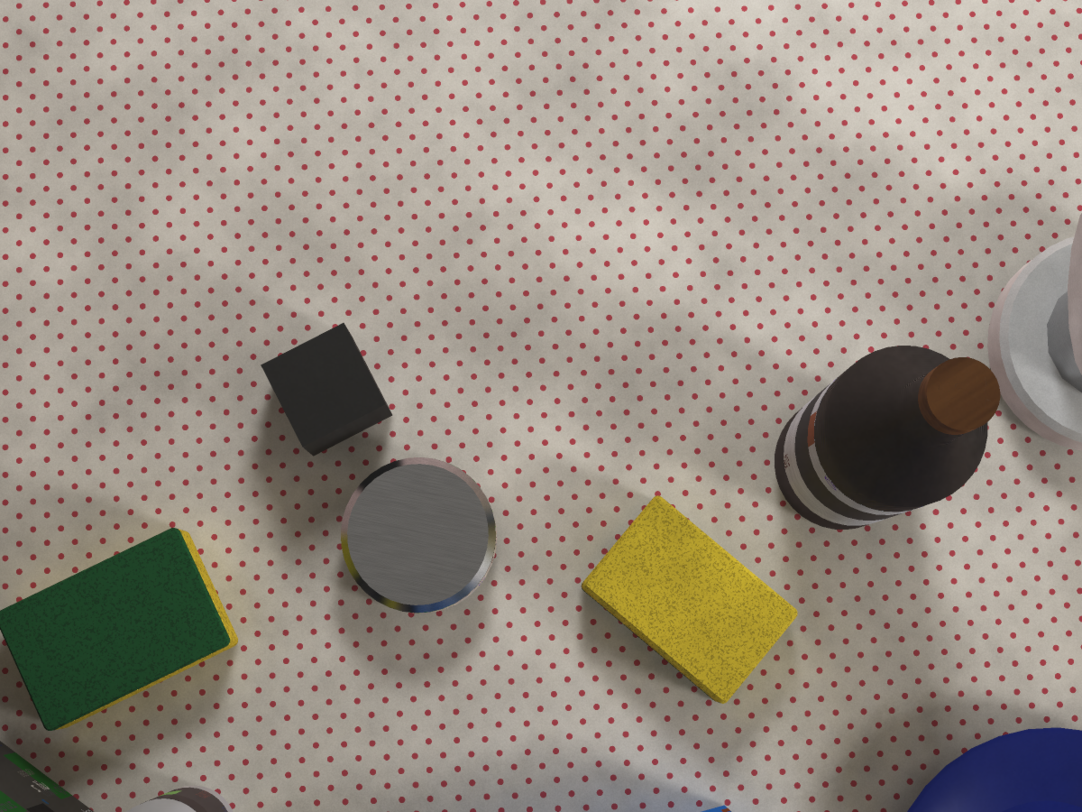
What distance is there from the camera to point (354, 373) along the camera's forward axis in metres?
1.008

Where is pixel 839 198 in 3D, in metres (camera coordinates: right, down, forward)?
(0.172, -0.120, 1.073)

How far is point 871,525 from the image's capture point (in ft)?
3.443

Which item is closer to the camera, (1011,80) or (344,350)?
(344,350)

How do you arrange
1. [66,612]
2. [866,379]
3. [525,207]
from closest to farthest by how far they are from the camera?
1. [866,379]
2. [66,612]
3. [525,207]

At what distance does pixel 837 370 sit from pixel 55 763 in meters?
0.491

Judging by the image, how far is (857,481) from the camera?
0.862 meters

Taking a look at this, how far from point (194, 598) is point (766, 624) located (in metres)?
0.311

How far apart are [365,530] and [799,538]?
24.4cm

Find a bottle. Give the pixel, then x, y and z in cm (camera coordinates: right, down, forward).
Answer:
(886, 437), at (15.4, 1.4, 82.7)

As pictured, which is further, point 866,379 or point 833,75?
point 833,75

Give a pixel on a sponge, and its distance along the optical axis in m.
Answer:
[116, 629], 1.006 m

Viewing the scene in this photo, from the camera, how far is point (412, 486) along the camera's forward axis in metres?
1.016

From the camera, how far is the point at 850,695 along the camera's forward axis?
40.86 inches

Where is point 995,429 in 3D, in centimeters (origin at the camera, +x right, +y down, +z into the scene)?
(25.9, 1.4, 105.7)

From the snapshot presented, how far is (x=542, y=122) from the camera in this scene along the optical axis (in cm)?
107.8

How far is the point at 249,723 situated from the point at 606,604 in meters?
0.211

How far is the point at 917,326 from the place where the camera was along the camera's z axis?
1064mm

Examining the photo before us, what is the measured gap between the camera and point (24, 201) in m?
1.070
